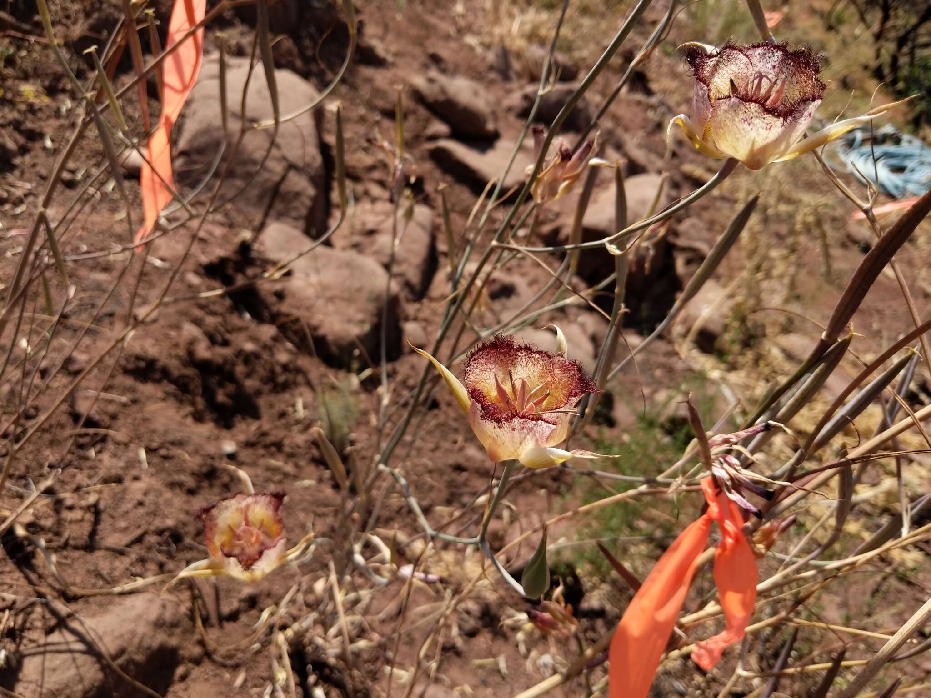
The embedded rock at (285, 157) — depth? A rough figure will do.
Approx. 30in.
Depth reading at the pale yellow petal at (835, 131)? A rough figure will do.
Approx. 12in.
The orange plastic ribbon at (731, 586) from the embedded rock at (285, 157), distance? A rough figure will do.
Approx. 22in.
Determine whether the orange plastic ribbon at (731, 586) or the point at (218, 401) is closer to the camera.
The orange plastic ribbon at (731, 586).
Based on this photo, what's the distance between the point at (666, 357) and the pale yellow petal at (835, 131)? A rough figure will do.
Approx. 24in.
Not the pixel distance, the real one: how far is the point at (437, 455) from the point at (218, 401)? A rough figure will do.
Approx. 7in.
